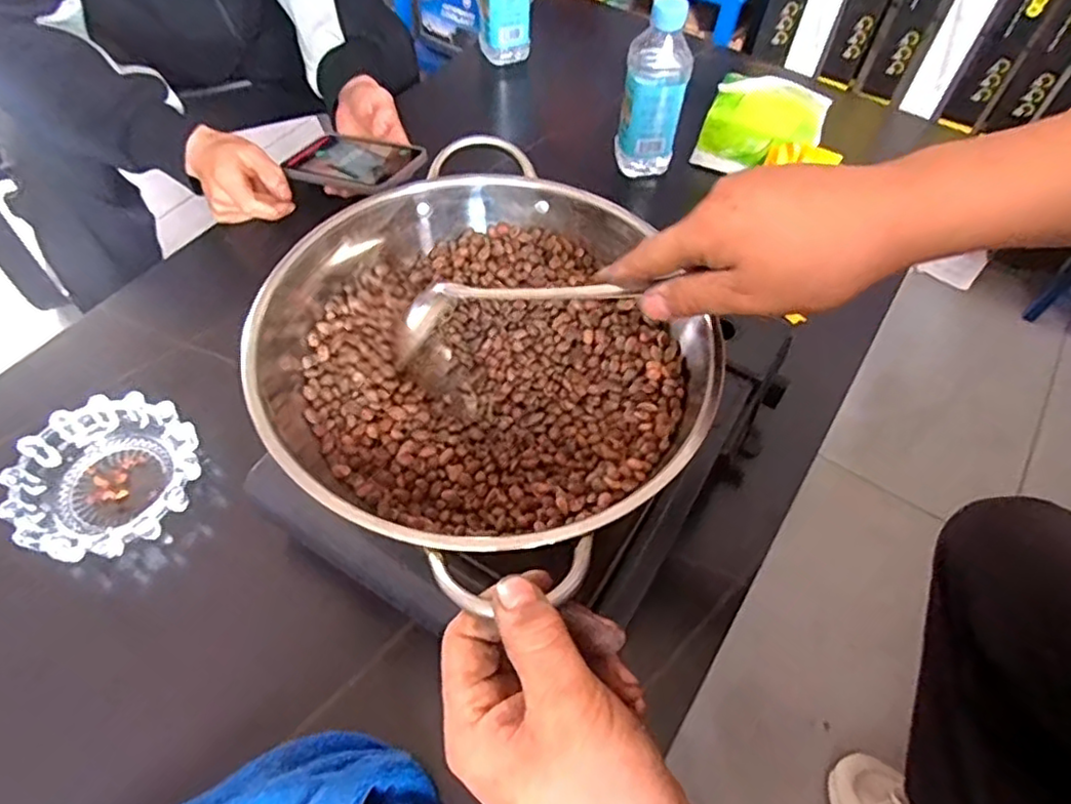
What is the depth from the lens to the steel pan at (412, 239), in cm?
40.2
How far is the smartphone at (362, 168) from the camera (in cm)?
66.5
